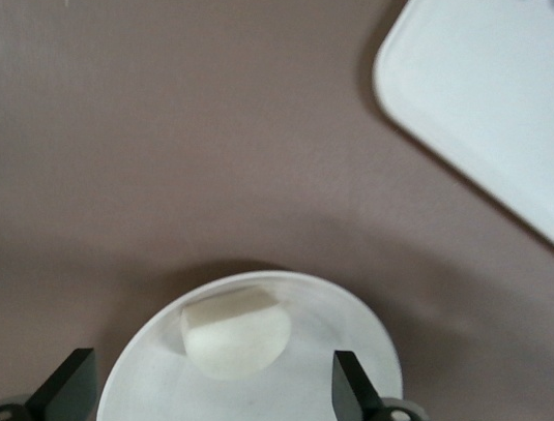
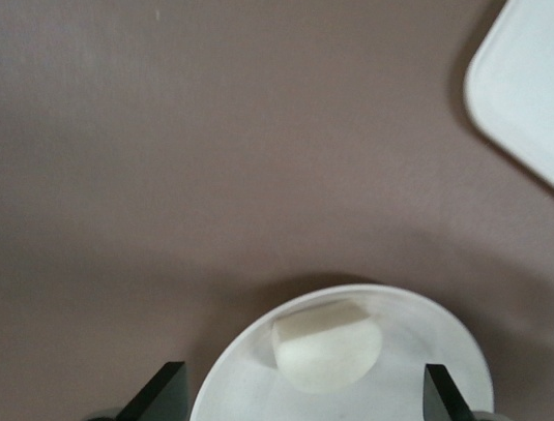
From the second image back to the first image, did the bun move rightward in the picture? no
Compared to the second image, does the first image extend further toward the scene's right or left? right
